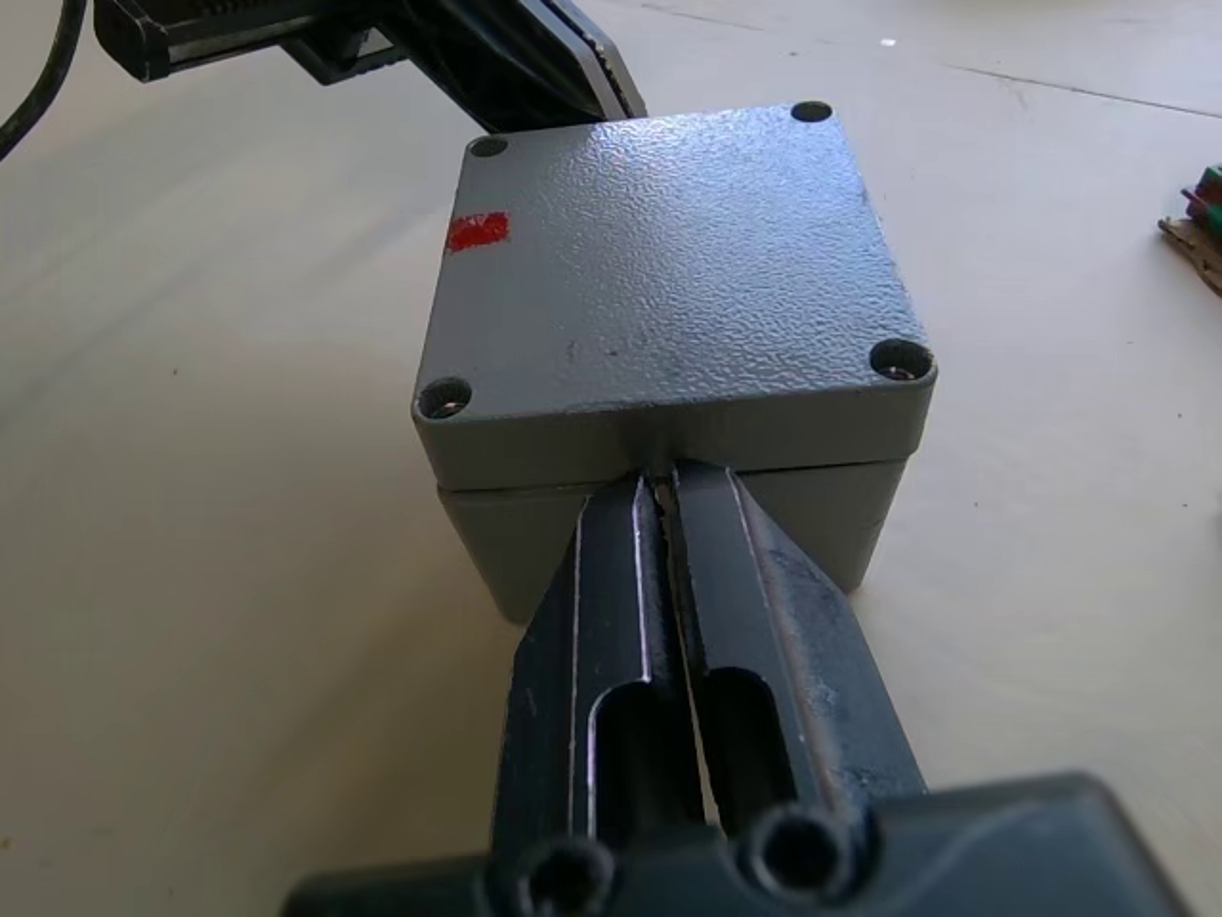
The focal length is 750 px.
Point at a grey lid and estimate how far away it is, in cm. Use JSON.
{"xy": [690, 291], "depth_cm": 10.7}
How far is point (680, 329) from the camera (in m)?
0.102
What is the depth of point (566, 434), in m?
0.096
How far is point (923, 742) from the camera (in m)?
0.122
